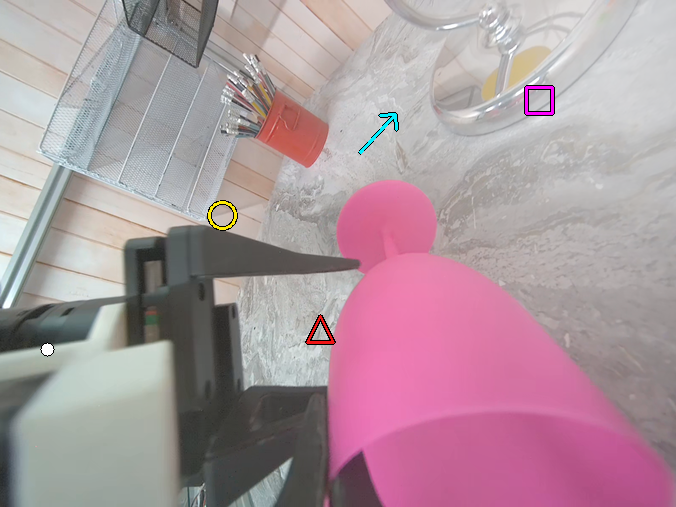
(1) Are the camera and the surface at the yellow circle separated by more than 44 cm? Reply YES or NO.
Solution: YES.
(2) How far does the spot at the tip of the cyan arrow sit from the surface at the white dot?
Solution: Around 37.5 cm.
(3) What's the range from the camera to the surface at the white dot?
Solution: Around 6.0 cm.
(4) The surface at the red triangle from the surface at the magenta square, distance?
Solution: Around 28.7 cm.
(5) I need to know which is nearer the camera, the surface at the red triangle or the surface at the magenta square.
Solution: The surface at the magenta square.
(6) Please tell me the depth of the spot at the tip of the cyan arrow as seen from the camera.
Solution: Around 35.7 cm.
